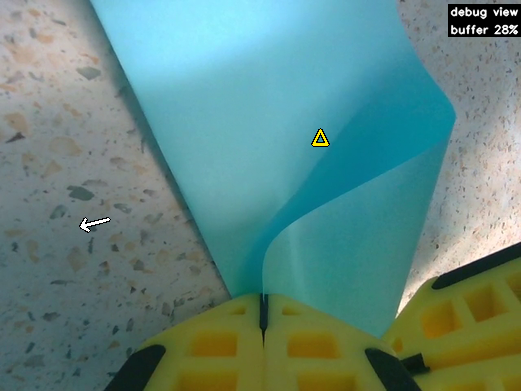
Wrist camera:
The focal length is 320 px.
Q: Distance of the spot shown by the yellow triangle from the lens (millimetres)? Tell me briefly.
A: Looks like 101 mm.
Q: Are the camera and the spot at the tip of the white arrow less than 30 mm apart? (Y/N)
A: N
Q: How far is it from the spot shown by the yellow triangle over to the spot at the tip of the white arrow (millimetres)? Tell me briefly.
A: roughly 71 mm
